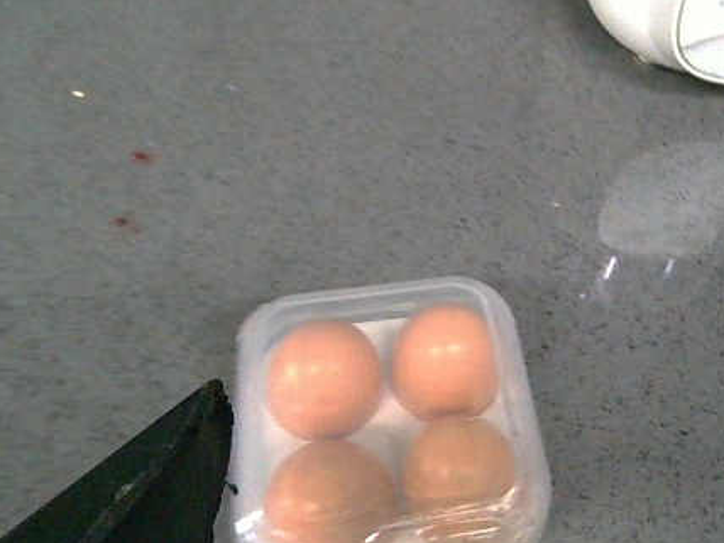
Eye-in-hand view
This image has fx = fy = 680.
Find the true width of the egg at column 323, row 379.
Options: 1.0 inches | 1.5 inches | 0.7 inches
-> 1.5 inches
Find the depth of the egg at column 323, row 379.
Options: 8.8 inches | 5.6 inches
-> 8.8 inches
